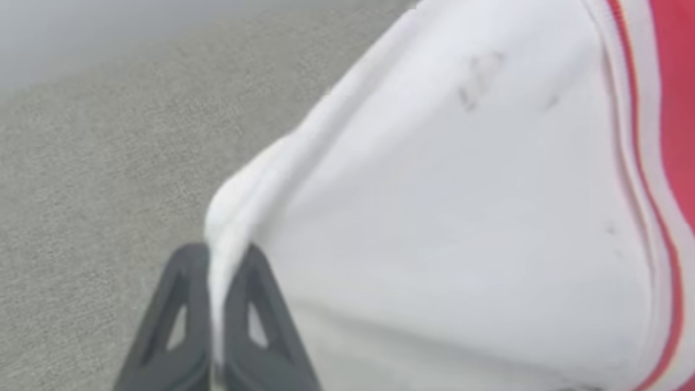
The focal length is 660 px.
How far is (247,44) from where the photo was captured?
411 mm

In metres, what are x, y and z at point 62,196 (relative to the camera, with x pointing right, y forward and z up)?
(-0.146, 0.321, 0.000)

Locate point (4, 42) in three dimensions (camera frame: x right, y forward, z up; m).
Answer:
(-0.290, 0.522, 0.131)

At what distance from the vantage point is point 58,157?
34.2cm

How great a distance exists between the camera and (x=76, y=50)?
0.563 m

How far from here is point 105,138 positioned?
35.3 cm

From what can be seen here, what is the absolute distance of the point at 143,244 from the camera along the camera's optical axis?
301 mm

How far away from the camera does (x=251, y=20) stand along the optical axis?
428 mm

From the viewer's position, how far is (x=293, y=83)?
1.254 ft

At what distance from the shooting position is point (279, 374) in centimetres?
7.6

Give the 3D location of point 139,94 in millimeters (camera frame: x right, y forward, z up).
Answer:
(-124, 380, 61)

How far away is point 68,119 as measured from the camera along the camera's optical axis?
36.7 cm
